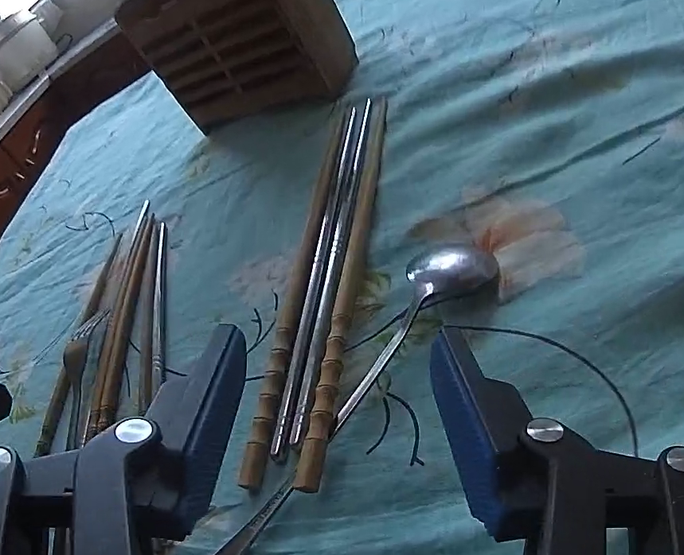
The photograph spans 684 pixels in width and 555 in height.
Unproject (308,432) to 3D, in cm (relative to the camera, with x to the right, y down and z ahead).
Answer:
(-1.1, 5.3, 16.2)

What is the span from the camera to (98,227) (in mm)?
383

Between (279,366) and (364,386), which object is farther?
(279,366)

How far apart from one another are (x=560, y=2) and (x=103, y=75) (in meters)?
1.48

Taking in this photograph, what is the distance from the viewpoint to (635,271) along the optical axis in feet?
0.49

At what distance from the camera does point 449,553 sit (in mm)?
126

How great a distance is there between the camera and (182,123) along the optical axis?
1.461 feet

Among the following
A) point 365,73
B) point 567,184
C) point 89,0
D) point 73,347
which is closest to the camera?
point 567,184

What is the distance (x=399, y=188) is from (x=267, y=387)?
4.50 inches

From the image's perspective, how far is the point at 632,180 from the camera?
0.560 ft

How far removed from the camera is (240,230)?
27.9cm

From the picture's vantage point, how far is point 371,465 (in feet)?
0.51

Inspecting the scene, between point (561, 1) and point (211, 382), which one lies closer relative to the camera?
point (211, 382)

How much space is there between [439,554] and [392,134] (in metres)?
0.21

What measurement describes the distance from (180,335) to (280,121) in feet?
0.59

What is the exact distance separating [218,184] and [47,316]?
0.17 meters

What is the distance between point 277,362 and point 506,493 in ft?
0.44

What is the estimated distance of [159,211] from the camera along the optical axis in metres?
0.34

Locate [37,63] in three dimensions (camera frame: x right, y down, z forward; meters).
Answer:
(-1.224, -0.815, 1.544)

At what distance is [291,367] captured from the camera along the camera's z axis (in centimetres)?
19.4

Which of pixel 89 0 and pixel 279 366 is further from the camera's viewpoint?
pixel 89 0

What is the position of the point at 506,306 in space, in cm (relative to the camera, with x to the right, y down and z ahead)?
(5.9, 1.1, 16.9)

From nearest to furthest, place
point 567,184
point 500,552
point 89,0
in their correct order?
point 500,552, point 567,184, point 89,0
